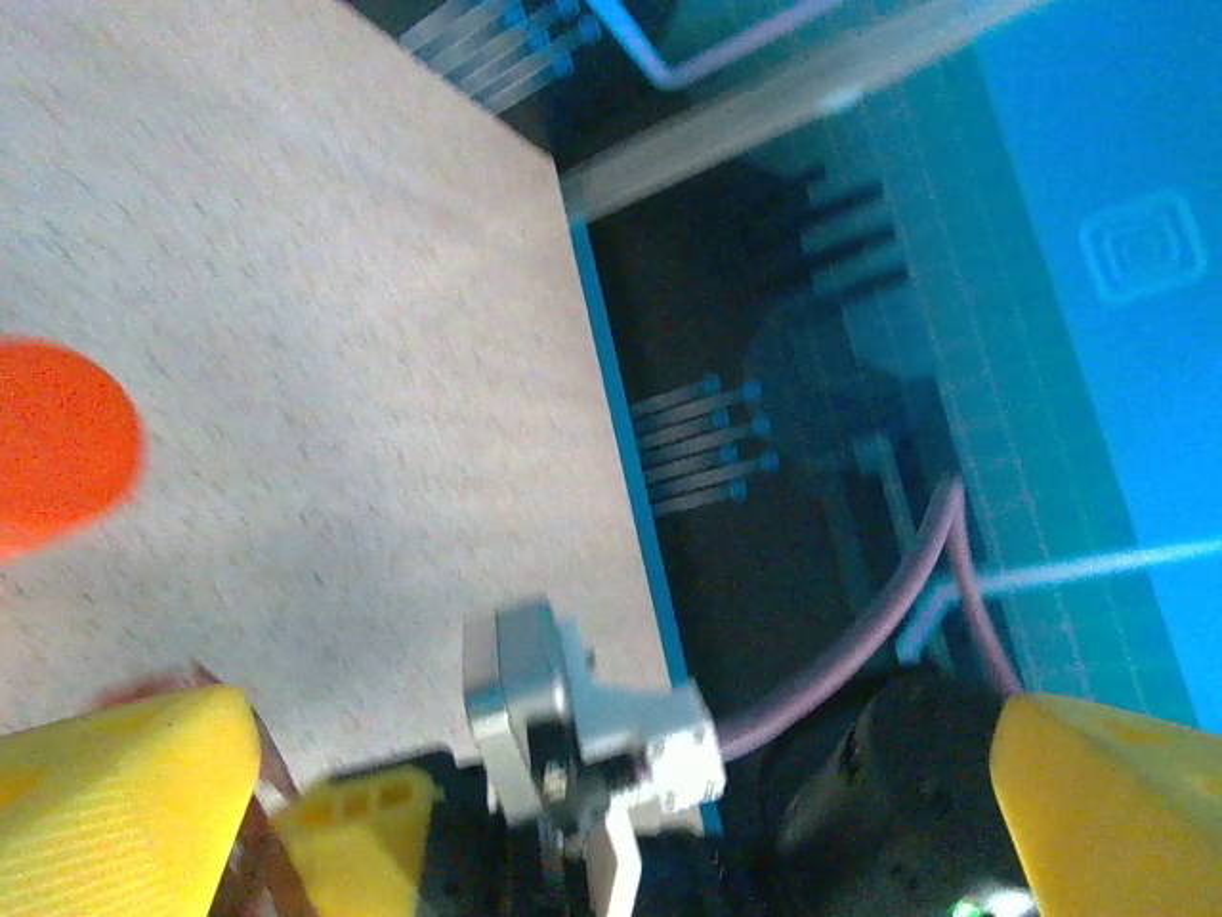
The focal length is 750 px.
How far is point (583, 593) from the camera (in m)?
0.608
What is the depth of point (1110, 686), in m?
0.595
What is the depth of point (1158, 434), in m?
0.591
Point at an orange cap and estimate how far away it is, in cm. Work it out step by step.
Pixel: (69, 425)
Opposite edges: (70, 350), (70, 532)
Apparent span = 532 - 350 = 182 px
Actual span ~ 4.9 cm
Depth = focal length * actual span / apparent span = 750 * 4.9 / 182 = 20.2 cm
